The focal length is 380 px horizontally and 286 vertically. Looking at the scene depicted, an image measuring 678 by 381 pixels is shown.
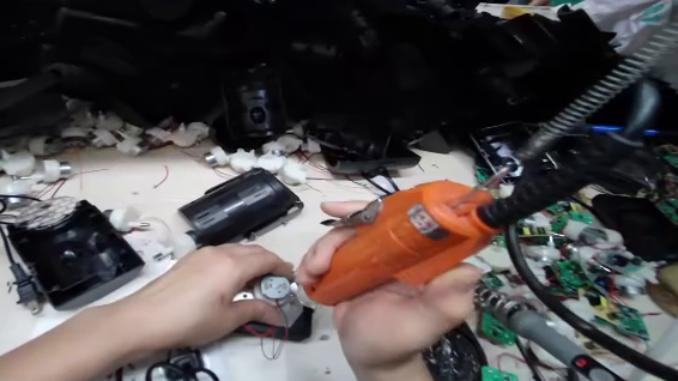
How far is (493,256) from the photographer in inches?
18.61

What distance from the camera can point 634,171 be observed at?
0.67 m

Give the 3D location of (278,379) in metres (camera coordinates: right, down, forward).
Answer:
(-0.054, 0.195, 0.345)

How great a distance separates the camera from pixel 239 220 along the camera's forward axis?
0.40 meters

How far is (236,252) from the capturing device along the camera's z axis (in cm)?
30.9

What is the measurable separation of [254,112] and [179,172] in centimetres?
14.6

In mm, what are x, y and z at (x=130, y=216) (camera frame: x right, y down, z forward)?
(-218, 36, 377)

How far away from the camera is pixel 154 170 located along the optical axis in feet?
1.41

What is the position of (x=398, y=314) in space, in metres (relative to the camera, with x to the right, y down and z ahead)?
(0.025, 0.076, 0.211)

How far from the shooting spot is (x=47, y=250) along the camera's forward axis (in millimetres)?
341

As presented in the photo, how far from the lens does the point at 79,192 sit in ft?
1.24

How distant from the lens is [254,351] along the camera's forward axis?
1.128 feet

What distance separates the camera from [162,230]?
38.6cm
